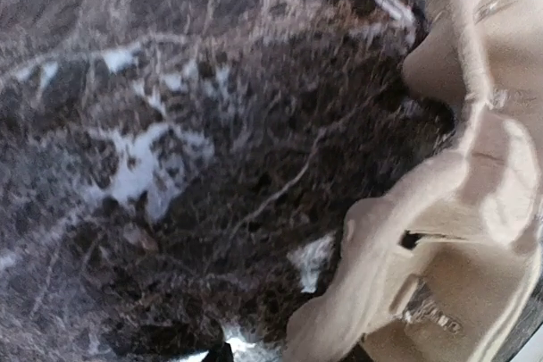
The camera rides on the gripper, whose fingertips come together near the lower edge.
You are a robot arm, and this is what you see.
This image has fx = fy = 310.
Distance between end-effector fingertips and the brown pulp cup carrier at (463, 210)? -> 72 mm
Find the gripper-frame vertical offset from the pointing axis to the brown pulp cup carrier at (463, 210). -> 51 mm up
